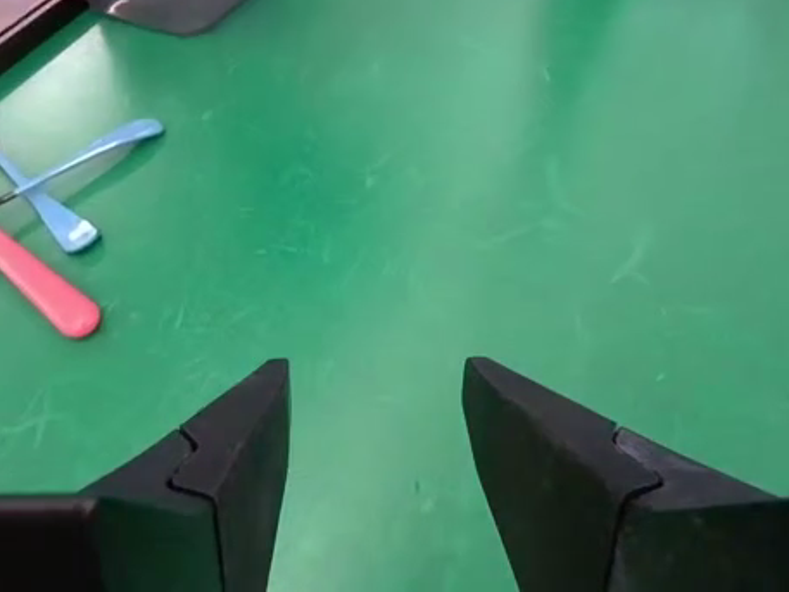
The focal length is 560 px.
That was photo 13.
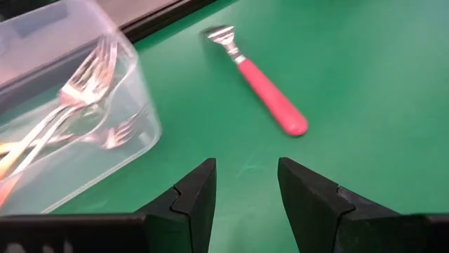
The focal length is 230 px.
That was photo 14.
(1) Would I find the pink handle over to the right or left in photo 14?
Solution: Right.
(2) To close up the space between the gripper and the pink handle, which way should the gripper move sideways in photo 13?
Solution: Left.
